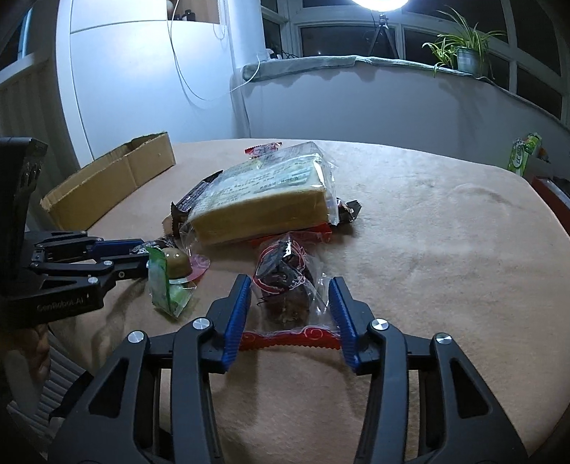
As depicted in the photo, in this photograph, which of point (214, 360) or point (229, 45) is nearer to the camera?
point (214, 360)

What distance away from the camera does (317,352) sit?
0.345 feet

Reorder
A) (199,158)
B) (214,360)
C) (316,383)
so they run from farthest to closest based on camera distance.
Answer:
1. (199,158)
2. (316,383)
3. (214,360)

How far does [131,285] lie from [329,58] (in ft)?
2.617

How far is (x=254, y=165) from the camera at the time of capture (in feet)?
0.615

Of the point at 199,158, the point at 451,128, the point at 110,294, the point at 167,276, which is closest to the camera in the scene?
the point at 167,276

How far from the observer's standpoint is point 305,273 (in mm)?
122

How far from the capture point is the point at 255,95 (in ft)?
2.429

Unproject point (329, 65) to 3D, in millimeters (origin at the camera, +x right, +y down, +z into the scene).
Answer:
(147, -554, 586)

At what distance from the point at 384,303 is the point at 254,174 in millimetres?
133

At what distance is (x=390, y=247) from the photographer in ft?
0.517

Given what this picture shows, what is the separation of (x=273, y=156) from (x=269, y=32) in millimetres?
1338

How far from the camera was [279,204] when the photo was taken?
144 millimetres

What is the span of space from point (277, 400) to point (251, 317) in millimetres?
51

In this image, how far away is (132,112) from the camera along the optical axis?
39.3 cm

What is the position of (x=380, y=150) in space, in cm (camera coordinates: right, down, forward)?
(15.3, -13.0, 31.9)

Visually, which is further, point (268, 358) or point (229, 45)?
point (229, 45)

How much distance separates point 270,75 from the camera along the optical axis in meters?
0.671

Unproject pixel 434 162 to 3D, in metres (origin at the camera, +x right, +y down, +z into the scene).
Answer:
(0.233, -0.107, 0.279)

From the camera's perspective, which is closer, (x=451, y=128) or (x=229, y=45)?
(x=451, y=128)

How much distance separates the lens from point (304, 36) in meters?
1.070

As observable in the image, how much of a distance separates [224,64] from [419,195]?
80.8cm

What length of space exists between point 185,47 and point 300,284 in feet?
2.445
